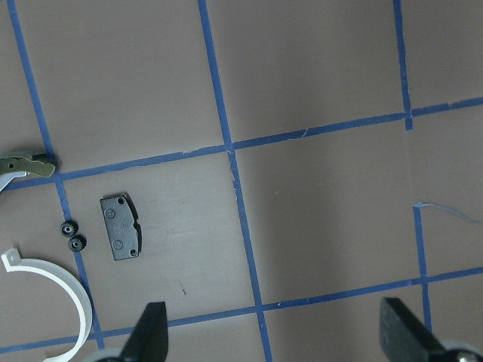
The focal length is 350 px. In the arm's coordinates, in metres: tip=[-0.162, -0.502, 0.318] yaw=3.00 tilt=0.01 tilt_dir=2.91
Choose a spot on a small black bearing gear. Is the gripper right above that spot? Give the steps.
Small black bearing gear: at (76, 243)
Where the gripper would land: (252, 197)
Gap right in the image: about -0.245 m
Gap up in the image: about -0.058 m
Image right, in the arm's axes = (cos(yaw), sin(yaw)) = (cos(3.00), sin(3.00)) = (-0.990, 0.141)
Image up, in the arm's axes = (-sin(yaw), cos(yaw)) = (-0.141, -0.990)
Move = gap right * image right + gap up * image up = -0.245 * (-0.990, 0.141) + (-0.058) * (-0.141, -0.990) = (0.251, 0.023) m
Goal = tip + move = (-0.162, -0.502) + (0.251, 0.023) = (0.089, -0.479) m
Length of the move = sqrt(0.251^2 + 0.023^2) = 0.252 m
Lined up (within 0.02 m)? 0.252 >= 0.02, so no
